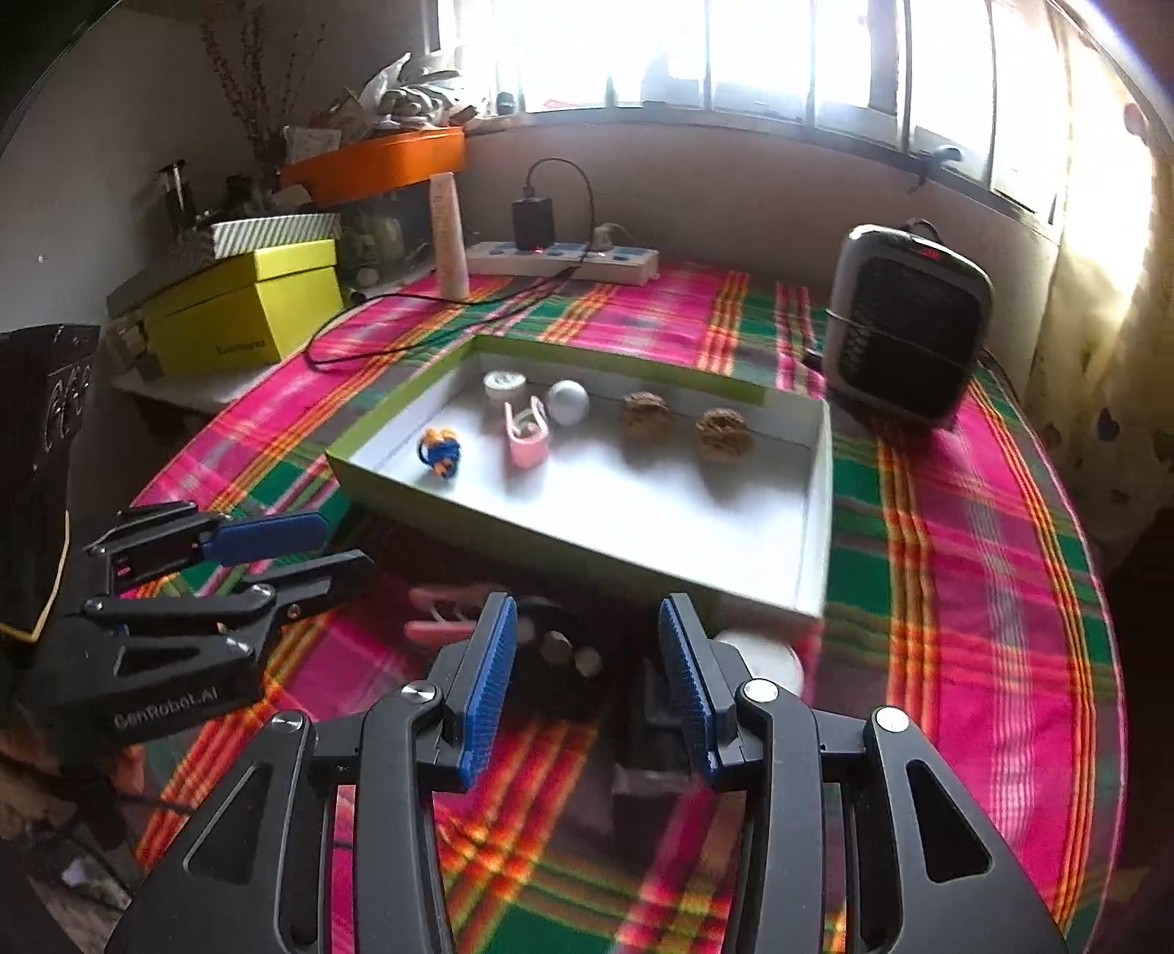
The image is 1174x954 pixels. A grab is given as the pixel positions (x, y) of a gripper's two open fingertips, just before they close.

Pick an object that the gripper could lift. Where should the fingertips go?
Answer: [[675, 443], [766, 465]]

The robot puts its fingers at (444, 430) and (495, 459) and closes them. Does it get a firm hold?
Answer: No

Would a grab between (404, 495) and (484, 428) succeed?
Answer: Yes

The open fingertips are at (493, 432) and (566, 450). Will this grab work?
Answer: Yes

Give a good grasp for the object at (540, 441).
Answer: [[481, 442], [579, 439]]

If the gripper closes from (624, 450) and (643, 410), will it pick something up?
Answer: Yes

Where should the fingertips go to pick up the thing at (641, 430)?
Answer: [[608, 440], [680, 426]]

